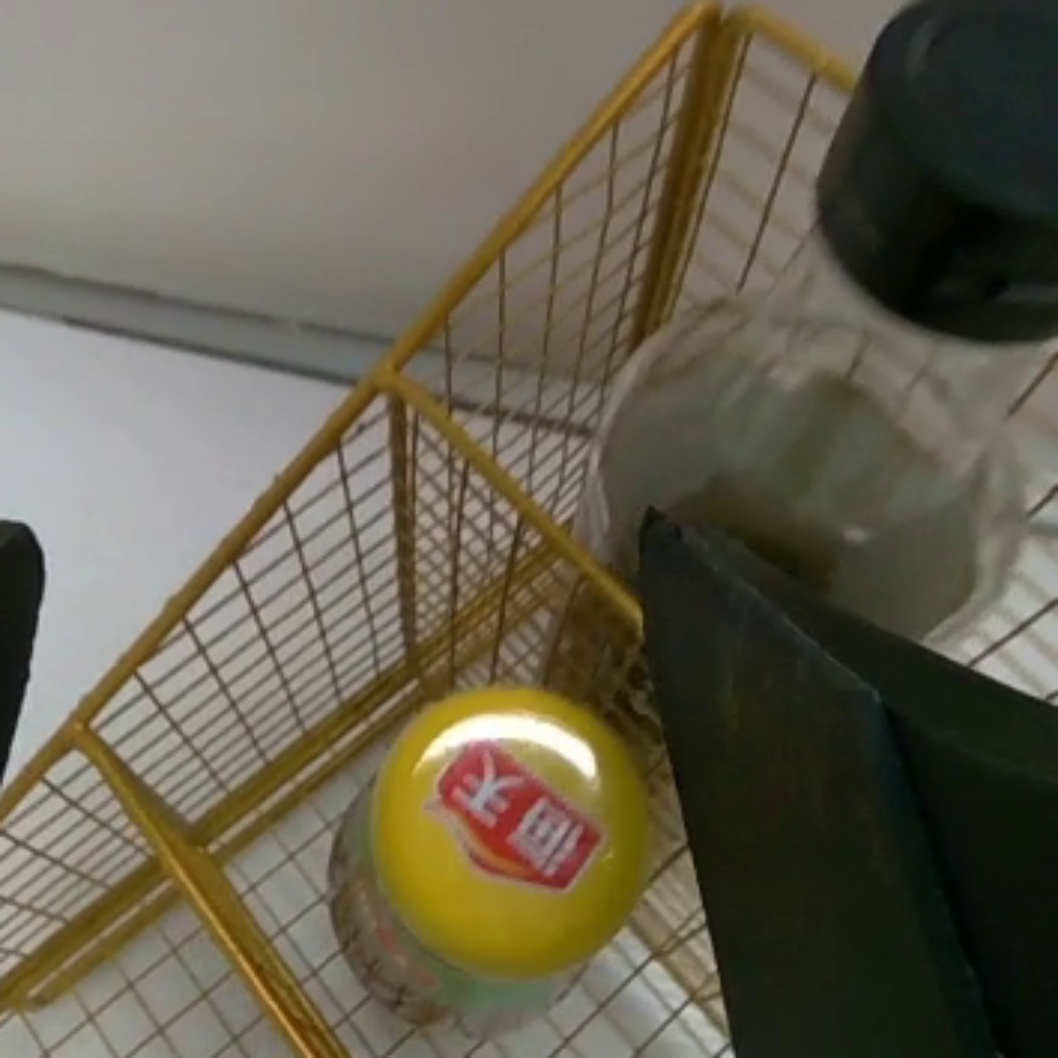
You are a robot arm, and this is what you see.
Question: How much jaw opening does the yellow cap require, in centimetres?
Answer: Close to 3 cm.

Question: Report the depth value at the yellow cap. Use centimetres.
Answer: Somewhere near 14 cm.

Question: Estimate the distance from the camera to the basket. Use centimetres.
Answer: I'd say 34 cm.

